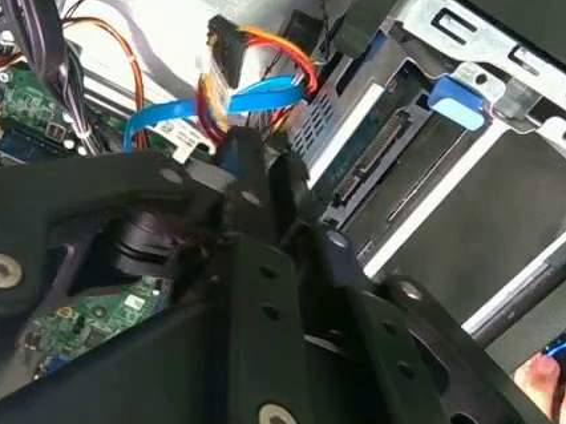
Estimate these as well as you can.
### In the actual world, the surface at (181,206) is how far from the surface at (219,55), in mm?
~82 mm

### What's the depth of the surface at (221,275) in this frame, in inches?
~3.5 in

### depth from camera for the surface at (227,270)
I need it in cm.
~8.8 cm

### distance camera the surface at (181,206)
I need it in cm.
~11.0 cm

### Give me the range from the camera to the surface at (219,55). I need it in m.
~0.174 m

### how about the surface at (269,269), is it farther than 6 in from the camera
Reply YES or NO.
NO

